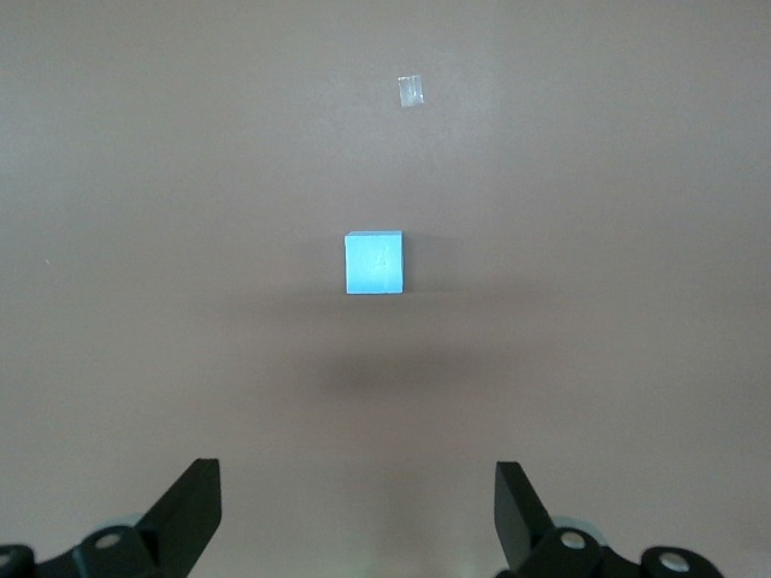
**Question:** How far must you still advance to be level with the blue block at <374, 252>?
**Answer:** 33 cm.

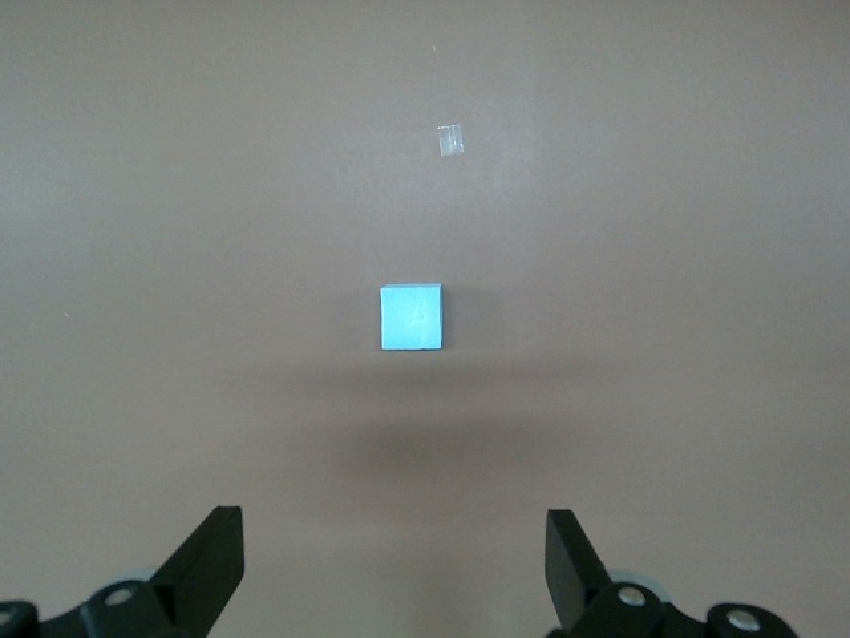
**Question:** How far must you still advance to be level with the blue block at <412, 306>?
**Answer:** 35 cm.

